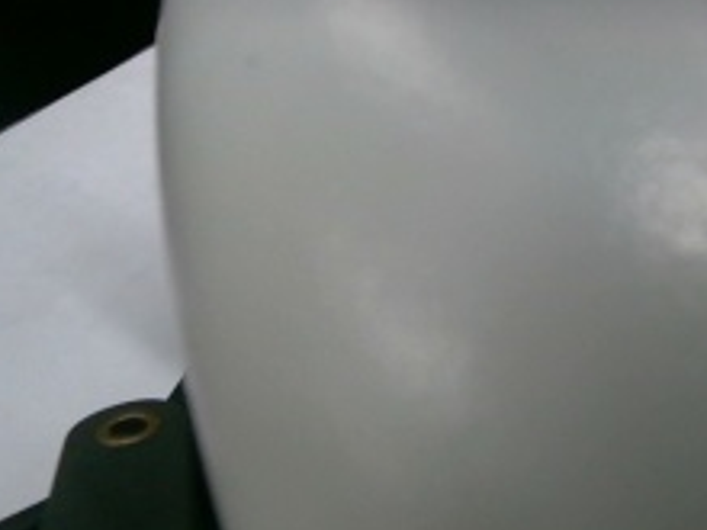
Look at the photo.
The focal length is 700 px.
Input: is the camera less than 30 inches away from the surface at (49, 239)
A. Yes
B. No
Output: A
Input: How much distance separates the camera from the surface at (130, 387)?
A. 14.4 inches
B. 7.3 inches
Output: A
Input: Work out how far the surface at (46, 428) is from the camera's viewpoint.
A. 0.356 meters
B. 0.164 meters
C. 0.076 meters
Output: A
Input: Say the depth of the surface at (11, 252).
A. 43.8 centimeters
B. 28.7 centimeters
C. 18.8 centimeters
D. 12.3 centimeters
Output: A
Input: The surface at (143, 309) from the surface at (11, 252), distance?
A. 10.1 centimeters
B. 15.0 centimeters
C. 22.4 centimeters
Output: A
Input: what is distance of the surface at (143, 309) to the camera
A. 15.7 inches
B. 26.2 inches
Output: A
